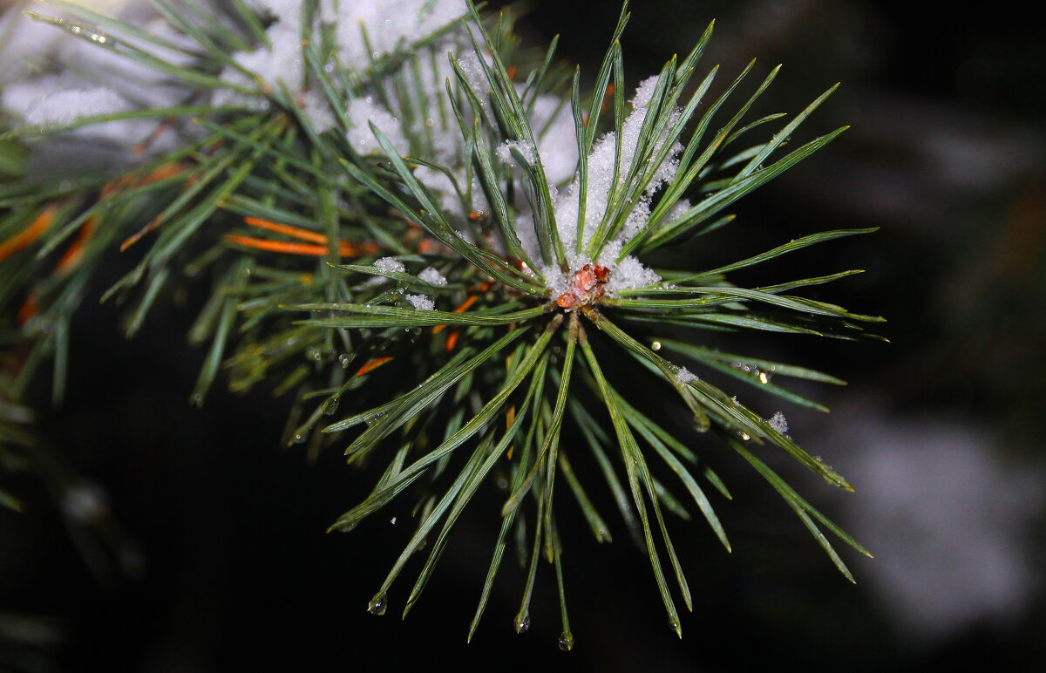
the orange dried needle at (297,246) depth value: 13 cm
